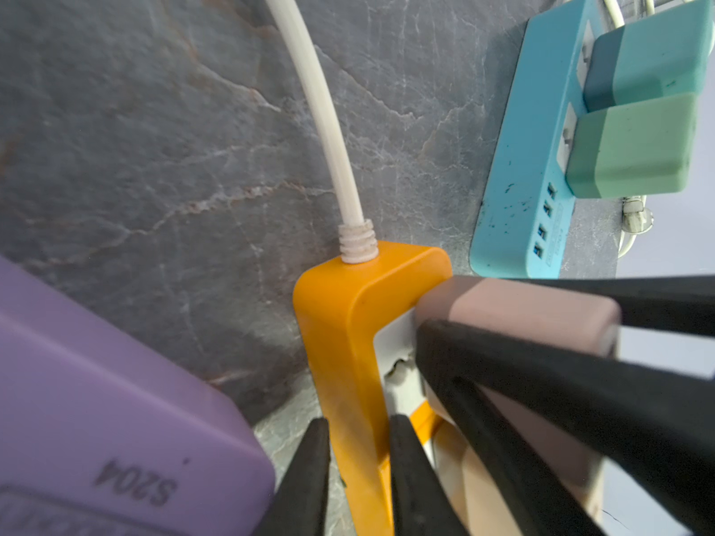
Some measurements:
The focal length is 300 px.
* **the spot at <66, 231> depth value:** 66 mm.
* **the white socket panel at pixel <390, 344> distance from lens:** 92 mm.
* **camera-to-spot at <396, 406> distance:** 97 mm.
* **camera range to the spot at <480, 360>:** 69 mm.
